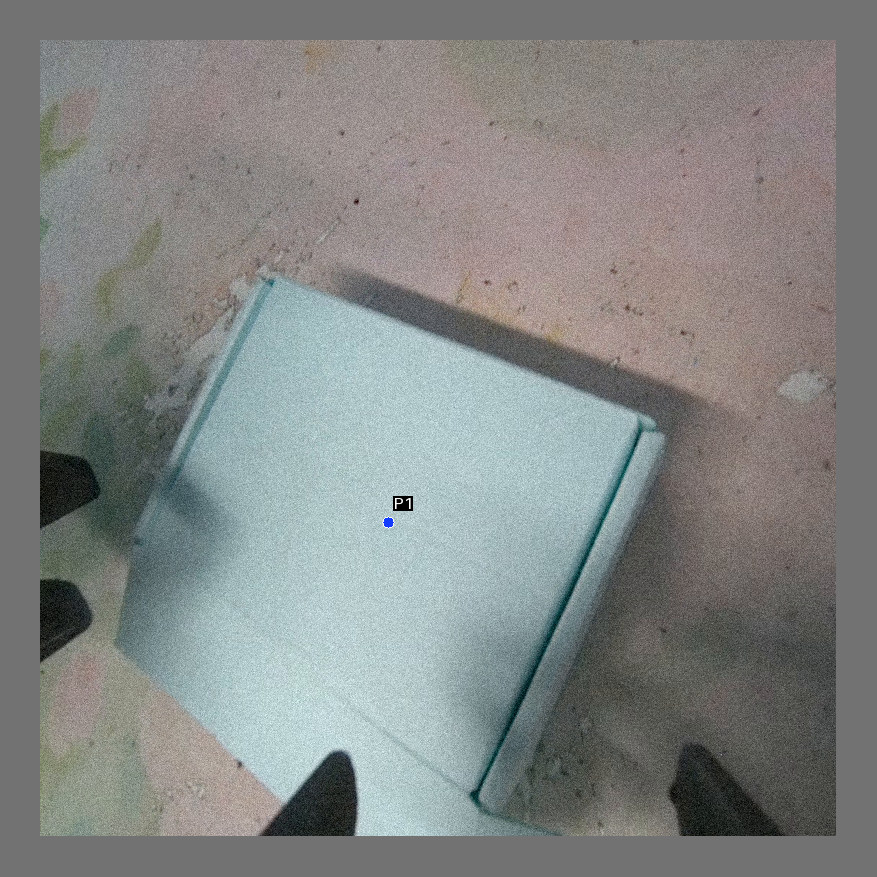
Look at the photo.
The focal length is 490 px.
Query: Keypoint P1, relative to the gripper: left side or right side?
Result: left
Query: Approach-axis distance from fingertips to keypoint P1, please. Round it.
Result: about 7cm
